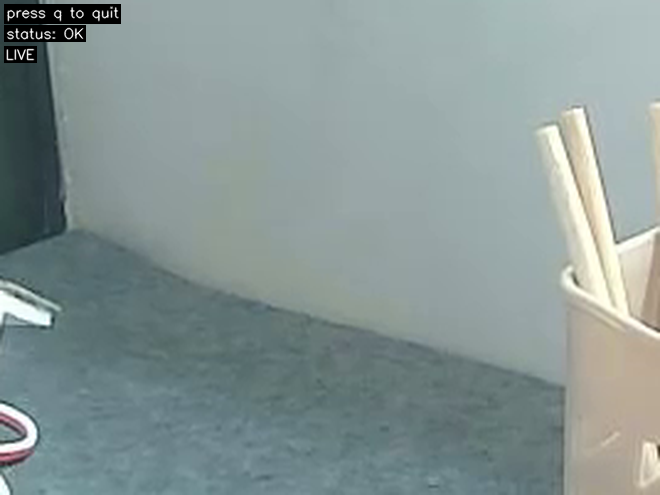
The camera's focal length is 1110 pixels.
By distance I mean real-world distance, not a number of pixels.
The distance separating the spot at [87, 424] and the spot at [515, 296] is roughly 21.5 centimeters.
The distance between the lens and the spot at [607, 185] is 52.1 centimeters.
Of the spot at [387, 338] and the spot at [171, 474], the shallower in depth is the spot at [171, 474].
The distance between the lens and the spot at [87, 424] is 53.1 centimeters.
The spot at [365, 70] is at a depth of 60.7 centimeters.
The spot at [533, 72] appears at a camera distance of 53.7 centimeters.
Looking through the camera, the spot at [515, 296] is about 57.0 centimeters away.
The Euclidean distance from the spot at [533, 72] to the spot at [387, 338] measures 17.4 centimeters.
